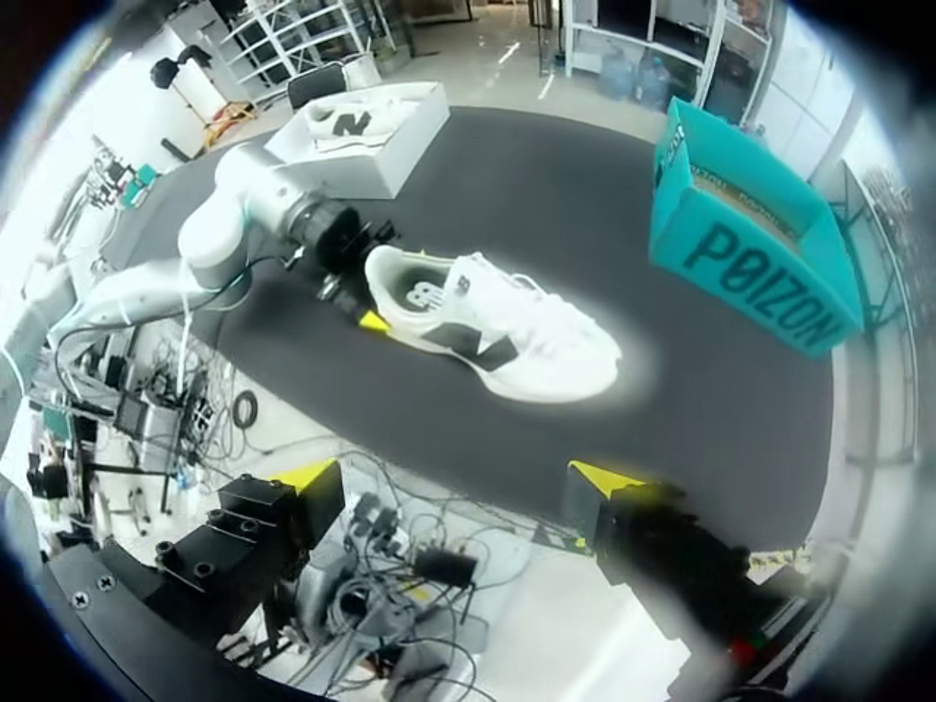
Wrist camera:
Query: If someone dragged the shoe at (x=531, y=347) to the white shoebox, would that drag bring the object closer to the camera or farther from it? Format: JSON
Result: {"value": "farther"}
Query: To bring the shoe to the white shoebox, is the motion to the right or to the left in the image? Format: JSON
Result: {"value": "left"}
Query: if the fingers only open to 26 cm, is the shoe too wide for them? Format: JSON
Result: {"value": false}
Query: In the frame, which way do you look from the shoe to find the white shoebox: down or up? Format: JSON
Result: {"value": "up"}
